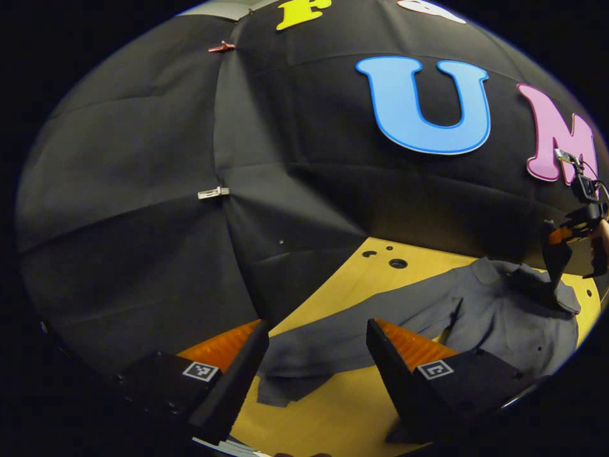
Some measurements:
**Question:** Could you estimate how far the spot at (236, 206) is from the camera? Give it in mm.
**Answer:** 621 mm

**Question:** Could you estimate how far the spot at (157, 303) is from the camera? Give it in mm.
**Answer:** 423 mm

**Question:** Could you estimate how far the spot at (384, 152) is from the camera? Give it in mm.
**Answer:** 451 mm

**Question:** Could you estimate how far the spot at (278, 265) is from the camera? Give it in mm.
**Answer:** 686 mm

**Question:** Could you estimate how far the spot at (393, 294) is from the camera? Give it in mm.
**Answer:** 388 mm

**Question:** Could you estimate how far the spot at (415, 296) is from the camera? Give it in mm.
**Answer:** 371 mm

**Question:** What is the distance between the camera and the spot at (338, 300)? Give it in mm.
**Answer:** 421 mm

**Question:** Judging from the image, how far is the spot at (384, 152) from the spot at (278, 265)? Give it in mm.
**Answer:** 520 mm

